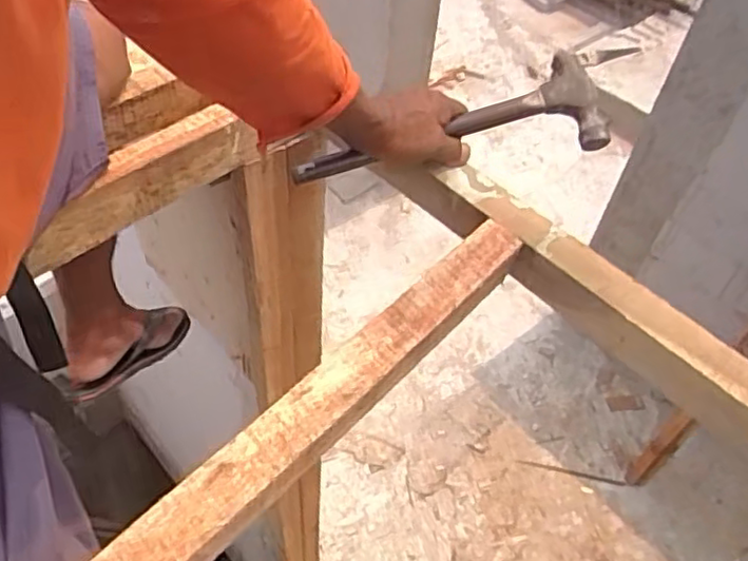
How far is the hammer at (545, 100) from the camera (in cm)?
62.0
